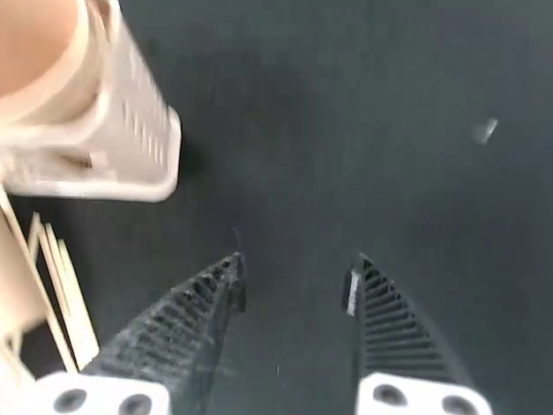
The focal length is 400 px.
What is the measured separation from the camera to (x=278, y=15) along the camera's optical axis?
334 millimetres

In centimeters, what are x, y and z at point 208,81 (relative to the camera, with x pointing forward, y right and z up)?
(32.5, -5.5, 10.2)

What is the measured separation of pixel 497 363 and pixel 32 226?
0.37 m

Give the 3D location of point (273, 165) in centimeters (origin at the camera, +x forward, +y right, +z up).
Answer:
(31.8, -0.2, 3.4)

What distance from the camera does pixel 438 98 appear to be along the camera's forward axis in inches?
12.89

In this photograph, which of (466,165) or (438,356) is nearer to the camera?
(438,356)

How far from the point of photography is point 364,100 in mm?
326

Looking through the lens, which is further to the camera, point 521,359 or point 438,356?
point 521,359

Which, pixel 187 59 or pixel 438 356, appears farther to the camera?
pixel 187 59

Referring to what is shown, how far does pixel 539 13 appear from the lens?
1.112 ft

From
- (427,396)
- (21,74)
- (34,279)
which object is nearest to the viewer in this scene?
(427,396)

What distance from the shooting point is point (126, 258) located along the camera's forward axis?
1.011 ft

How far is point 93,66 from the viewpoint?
162mm

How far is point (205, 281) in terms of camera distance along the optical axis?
0.11 metres

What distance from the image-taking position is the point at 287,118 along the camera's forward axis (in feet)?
1.06

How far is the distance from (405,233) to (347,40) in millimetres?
167

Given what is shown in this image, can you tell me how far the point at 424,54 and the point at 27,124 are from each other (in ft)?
0.97

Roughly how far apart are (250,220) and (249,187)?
0.088 feet

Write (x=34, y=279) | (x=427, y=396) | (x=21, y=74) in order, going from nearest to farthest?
(x=427, y=396), (x=21, y=74), (x=34, y=279)

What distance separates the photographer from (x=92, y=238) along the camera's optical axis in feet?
1.01

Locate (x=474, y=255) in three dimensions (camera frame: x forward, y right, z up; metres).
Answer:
(0.313, 0.157, -0.038)

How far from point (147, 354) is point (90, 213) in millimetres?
253
